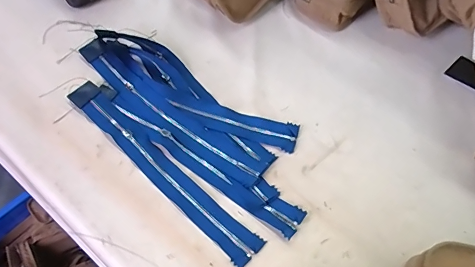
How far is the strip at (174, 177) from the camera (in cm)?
45.1
